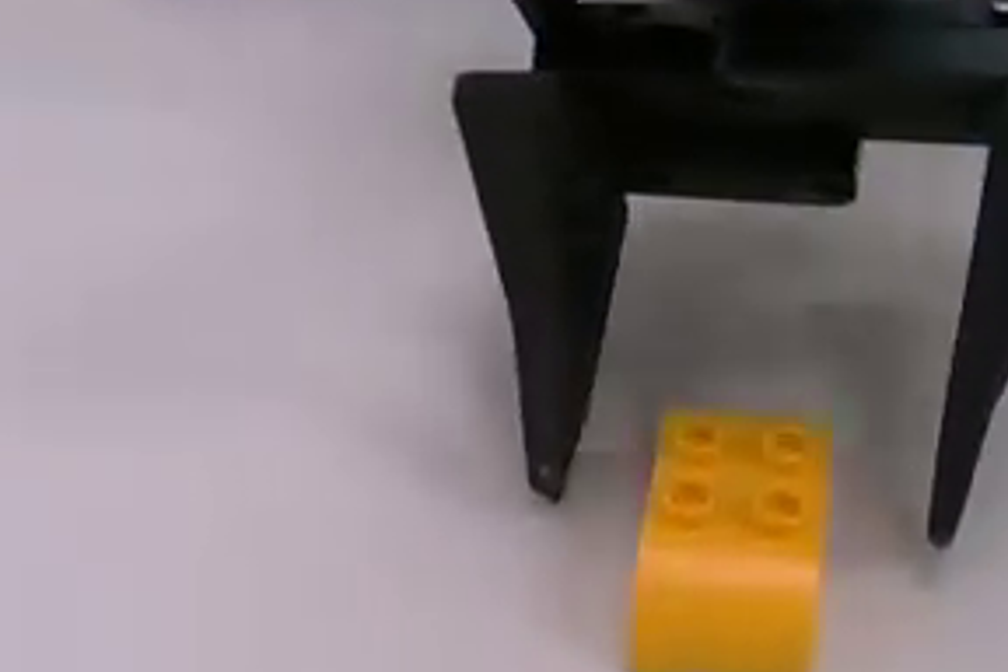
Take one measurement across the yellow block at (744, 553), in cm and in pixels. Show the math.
True size ~ 3.1 cm
Endpoints: (642, 542), (820, 562)
Size in the image = sqrt((820 - 642)**2 + (562 - 542)**2) = 179 px
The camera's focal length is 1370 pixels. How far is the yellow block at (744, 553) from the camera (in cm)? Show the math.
Distance = focal length * true size / size in the image = 1370 * 3.1 / 179 = 23.7 cm
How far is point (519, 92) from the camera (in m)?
0.24
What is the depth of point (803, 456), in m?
0.25
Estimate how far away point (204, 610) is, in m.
0.26
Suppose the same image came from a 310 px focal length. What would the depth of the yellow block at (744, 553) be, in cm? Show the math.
Distance = focal length * true size / size in the image = 310 * 3.1 / 179 = 5.4 cm
